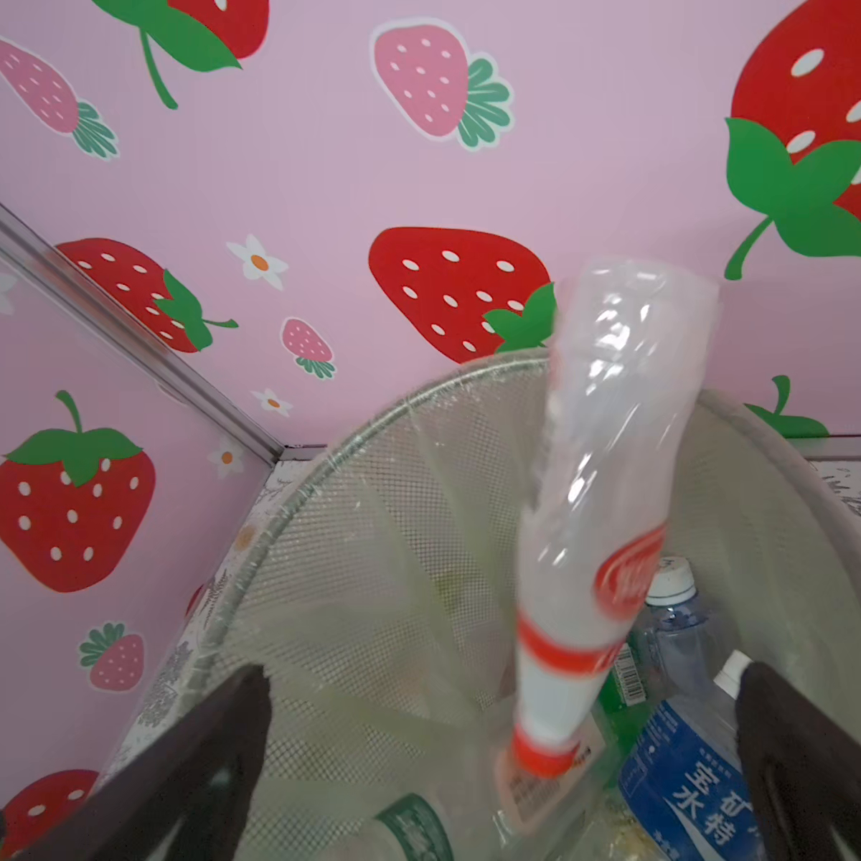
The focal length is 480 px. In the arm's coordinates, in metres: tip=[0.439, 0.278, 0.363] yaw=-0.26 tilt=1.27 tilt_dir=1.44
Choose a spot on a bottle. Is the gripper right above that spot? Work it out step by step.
Bottle: pixel (680, 781)
Where the gripper would land: (657, 823)
Offset right in the image ≈ 0.014 m
Offset up in the image ≈ 0.013 m
Image right, in the arm's axes = (cos(yaw), sin(yaw)) = (cos(-0.26), sin(-0.26)) = (0.966, -0.257)
Image up, in the arm's axes = (-sin(yaw), cos(yaw)) = (0.257, 0.966)
Move = offset right * image right + offset up * image up = 0.014 * (0.966, -0.257) + 0.013 * (0.257, 0.966) = (0.017, 0.009) m
New position = tip + move = (0.439, 0.278) + (0.017, 0.009) = (0.456, 0.287) m
Length of the move = sqrt(0.017^2 + 0.009^2) = 0.019 m
Lined up (within 0.02 m)? 0.019 < 0.02, so yes
